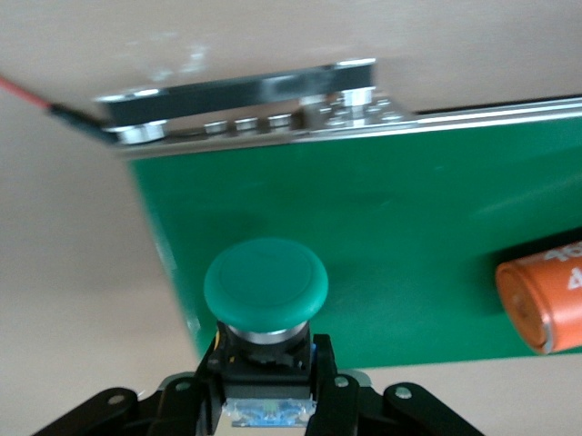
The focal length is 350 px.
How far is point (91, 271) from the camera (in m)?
0.269
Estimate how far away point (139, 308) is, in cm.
28.8
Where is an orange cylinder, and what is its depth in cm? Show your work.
Position in the image: (538, 285)
Opposite edges: (536, 254), (564, 349)
Apparent span = √((564 − 536)² + (349 − 254)²) = 99 px
True span ≈ 4.3 cm
Distance from the camera = focal length × true span ÷ apparent span = 350 × 4.3 ÷ 99 = 15.2 cm
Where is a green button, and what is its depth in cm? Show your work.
Position in the image: (265, 285)
Opposite edges: (205, 285), (327, 285)
Apparent span = 327 − 205 = 122 px
True span ≈ 4.4 cm
Distance from the camera = focal length × true span ÷ apparent span = 350 × 4.4 ÷ 122 = 12.6 cm
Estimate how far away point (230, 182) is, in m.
0.161
